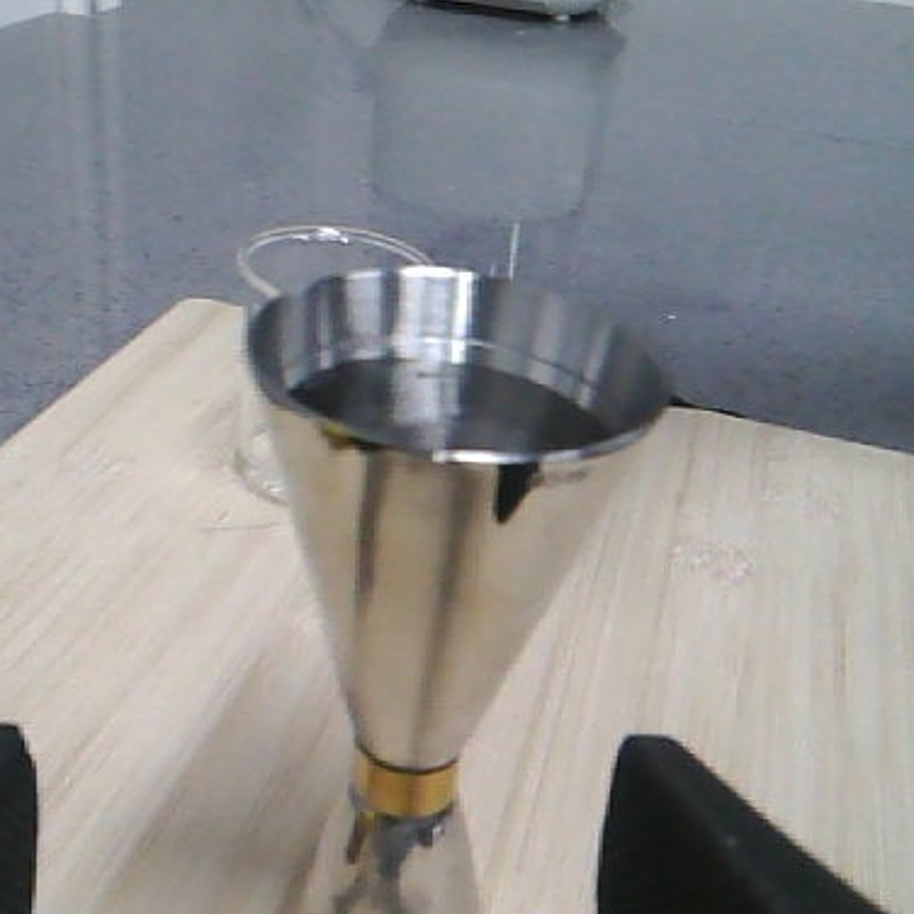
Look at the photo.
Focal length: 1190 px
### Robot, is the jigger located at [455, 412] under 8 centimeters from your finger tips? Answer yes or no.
Yes.

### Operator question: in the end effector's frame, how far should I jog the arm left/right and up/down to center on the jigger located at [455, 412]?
1.6 centimeters right, 2.8 centimeters up.

